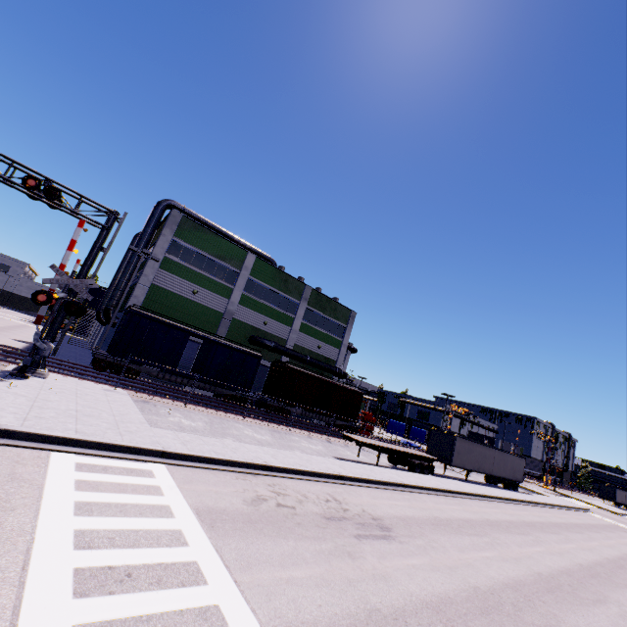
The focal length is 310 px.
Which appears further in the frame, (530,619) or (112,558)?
(530,619)

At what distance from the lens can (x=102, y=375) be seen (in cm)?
2144

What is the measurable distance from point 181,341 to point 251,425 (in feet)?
27.8

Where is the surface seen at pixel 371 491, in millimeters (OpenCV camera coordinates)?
(2680, 8175, 14414)

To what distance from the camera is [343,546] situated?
7.93m

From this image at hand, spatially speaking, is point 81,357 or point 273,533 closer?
point 273,533

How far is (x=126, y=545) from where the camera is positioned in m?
5.37

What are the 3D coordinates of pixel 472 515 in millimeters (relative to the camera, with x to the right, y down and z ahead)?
(8109, 10305, 15969)

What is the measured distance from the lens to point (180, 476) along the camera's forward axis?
9062mm

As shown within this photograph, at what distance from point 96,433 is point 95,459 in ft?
4.97

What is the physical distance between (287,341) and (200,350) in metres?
10.6

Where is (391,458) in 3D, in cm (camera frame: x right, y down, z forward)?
(641, 1197, 2580)

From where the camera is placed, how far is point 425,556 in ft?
29.2

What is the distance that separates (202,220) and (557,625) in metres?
33.3

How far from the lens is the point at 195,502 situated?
777cm

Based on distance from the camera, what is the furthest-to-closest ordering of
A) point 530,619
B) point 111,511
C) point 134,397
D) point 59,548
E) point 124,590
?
1. point 134,397
2. point 530,619
3. point 111,511
4. point 59,548
5. point 124,590

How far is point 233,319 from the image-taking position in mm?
31984

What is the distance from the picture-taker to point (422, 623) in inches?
228

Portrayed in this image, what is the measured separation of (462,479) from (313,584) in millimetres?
32264

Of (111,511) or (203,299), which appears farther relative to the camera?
(203,299)

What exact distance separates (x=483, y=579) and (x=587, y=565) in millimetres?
9195

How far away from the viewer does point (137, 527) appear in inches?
235

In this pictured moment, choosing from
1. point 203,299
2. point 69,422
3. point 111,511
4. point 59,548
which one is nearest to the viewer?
point 59,548
